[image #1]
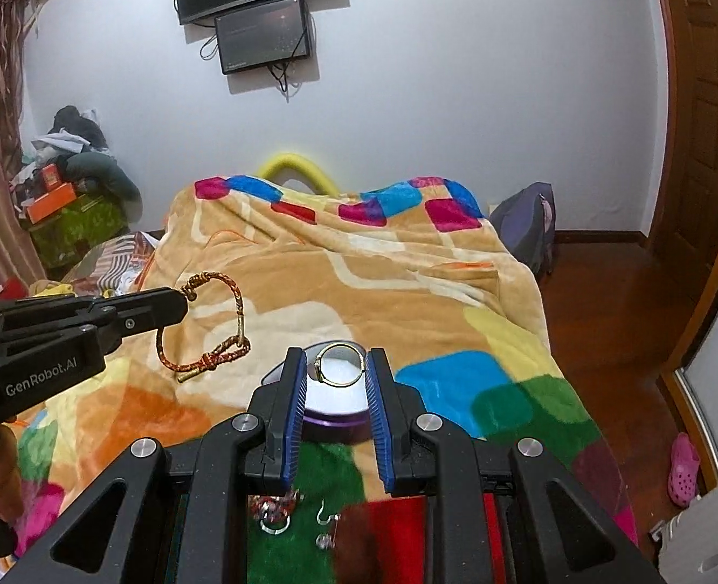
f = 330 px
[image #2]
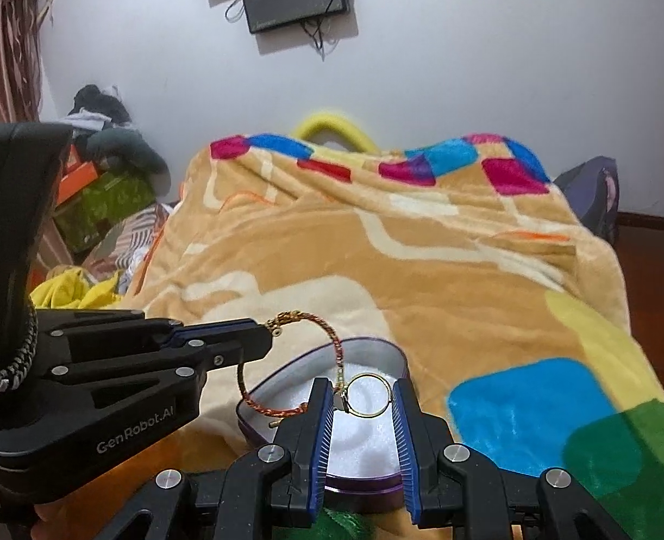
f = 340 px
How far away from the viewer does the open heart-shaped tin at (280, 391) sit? It's roughly 18.3 centimetres from the lens.
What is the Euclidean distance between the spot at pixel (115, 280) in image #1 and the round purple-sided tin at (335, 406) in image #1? roughly 100.0 centimetres
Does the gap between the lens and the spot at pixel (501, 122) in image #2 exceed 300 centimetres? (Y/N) N.
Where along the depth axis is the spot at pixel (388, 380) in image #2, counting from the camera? Its depth is about 18.2 centimetres.
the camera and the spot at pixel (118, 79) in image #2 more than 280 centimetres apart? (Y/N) N.
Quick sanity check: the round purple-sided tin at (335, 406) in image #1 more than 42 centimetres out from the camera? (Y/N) N.
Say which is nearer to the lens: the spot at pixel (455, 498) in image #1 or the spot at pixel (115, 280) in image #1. The spot at pixel (455, 498) in image #1 is the nearer one.
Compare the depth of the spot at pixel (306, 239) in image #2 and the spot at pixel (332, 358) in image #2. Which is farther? My answer is the spot at pixel (306, 239) in image #2.
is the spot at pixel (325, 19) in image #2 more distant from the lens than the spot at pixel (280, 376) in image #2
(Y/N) Y.
